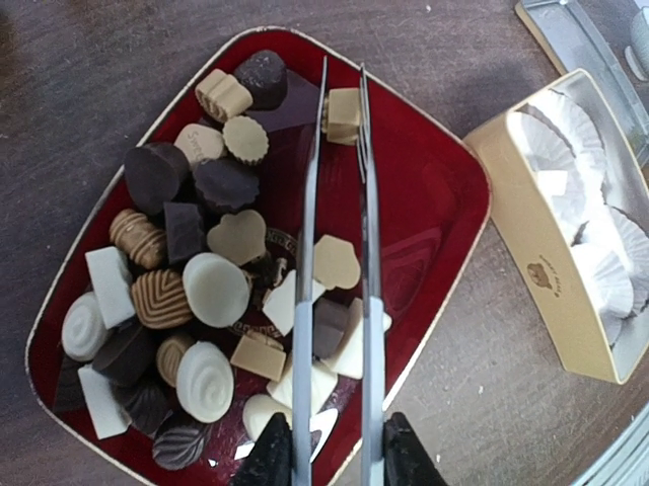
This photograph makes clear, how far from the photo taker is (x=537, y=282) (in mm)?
187

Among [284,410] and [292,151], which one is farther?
[292,151]

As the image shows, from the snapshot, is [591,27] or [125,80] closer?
[125,80]

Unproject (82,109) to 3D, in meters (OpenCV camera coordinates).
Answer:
(-0.146, -0.084, 0.151)

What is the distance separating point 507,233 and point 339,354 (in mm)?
125

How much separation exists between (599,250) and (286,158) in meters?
0.220

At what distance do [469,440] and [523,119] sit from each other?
0.702ft

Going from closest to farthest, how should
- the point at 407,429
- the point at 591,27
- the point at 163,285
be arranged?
1. the point at 407,429
2. the point at 163,285
3. the point at 591,27

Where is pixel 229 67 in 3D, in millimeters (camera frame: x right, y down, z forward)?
(-54, -97, 156)

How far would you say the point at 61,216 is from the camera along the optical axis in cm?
14.5

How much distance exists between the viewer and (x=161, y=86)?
161mm

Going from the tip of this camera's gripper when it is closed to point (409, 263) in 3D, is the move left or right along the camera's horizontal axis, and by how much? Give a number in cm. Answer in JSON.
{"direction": "right", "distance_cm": 4.0}

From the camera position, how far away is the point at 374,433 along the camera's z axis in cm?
7.8

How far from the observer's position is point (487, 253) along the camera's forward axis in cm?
19.4

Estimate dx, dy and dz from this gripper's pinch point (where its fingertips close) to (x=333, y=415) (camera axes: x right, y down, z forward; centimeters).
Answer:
(-0.1, 3.2, 7.2)

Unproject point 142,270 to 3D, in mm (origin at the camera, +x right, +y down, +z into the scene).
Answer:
(-89, 8, 143)

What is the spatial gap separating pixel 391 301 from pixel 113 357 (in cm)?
13.8

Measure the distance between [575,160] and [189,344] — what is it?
0.241 metres

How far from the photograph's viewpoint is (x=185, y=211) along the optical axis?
5.31 inches

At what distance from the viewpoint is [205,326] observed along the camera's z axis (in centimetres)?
15.5

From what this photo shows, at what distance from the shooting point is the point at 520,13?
0.220 meters

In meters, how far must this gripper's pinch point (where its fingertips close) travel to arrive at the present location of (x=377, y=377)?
0.025

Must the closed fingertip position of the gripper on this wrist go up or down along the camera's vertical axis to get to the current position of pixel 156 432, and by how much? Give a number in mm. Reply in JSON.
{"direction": "down", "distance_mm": 35}

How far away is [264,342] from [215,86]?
4.80 inches

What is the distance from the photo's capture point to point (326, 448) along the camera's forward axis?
16.0 cm

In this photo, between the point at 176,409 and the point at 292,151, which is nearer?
the point at 176,409

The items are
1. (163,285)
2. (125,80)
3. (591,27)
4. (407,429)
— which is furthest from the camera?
(591,27)
